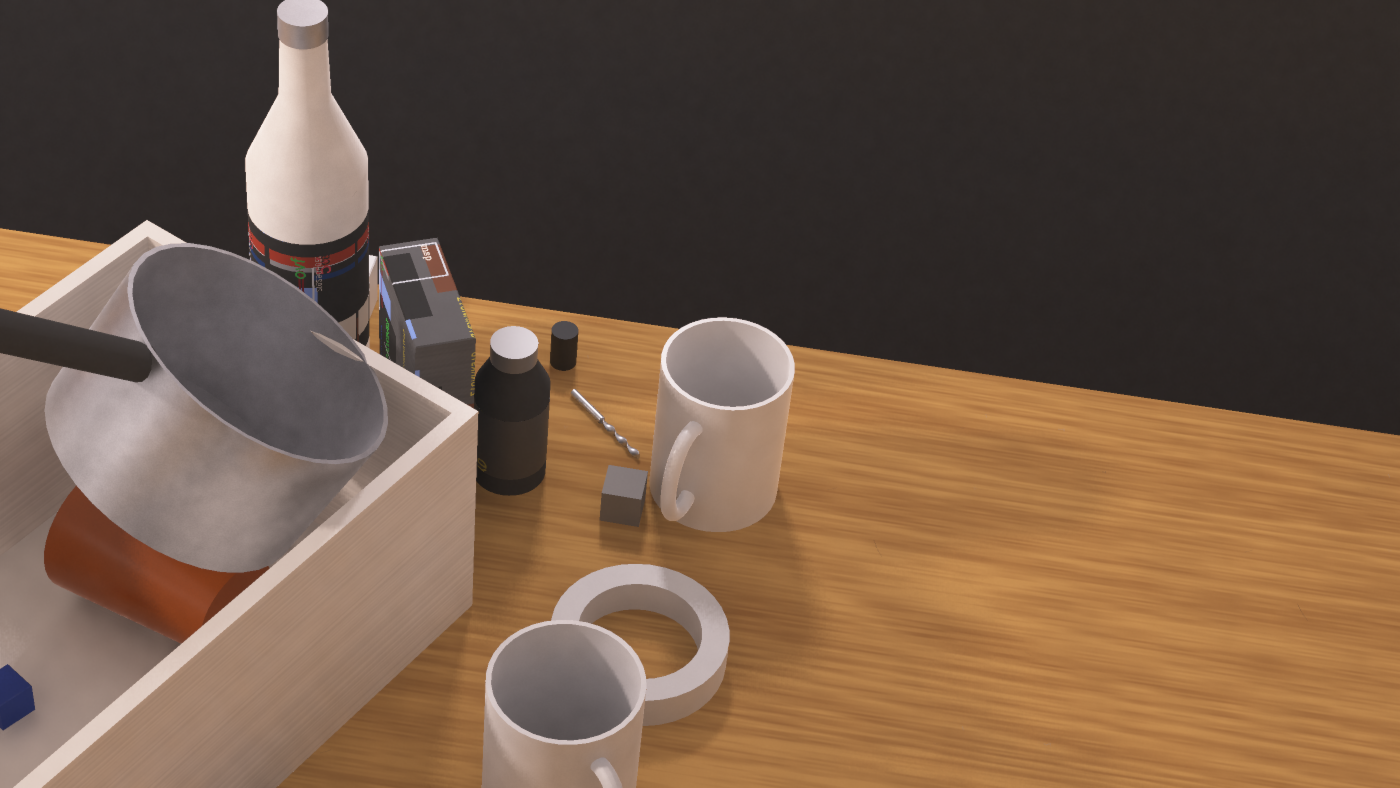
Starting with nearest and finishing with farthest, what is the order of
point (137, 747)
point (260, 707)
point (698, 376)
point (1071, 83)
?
point (137, 747) → point (260, 707) → point (698, 376) → point (1071, 83)

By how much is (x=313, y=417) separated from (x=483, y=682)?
0.628ft

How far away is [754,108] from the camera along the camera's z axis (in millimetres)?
2020

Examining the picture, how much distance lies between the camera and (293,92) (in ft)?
5.258

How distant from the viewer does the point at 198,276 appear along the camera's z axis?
5.075ft

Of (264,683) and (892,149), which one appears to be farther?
(892,149)

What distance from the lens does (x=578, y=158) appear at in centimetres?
207.6

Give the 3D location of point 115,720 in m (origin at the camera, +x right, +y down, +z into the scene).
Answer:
(-0.298, 0.167, 1.355)

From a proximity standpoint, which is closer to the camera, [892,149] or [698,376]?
[698,376]

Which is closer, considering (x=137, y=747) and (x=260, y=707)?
(x=137, y=747)

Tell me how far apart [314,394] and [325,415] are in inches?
0.61

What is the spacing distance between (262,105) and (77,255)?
0.908 ft

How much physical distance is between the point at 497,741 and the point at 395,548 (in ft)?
0.446

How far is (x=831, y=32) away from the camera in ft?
6.440

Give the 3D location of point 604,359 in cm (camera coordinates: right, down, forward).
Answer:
(-6.6, -2.4, 182.2)

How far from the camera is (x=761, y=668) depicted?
1.636 m

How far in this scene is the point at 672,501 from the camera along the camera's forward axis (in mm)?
1654

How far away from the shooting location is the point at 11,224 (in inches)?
86.74

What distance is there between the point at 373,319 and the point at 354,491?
0.726 ft

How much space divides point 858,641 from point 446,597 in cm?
25.8

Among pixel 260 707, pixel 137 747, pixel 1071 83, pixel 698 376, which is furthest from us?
pixel 1071 83

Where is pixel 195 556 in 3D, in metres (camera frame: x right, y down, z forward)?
(-0.280, 0.090, 1.471)

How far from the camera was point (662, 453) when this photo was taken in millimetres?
1695
